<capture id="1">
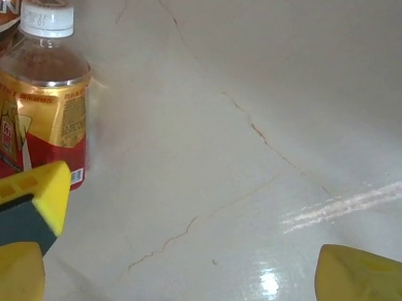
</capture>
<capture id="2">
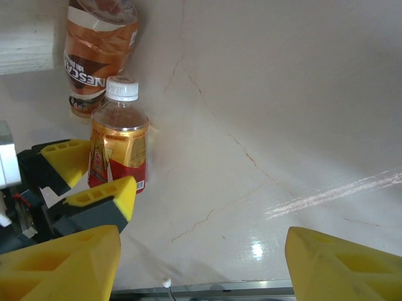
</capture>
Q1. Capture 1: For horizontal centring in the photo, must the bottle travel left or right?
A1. Right

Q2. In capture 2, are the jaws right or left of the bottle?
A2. Right

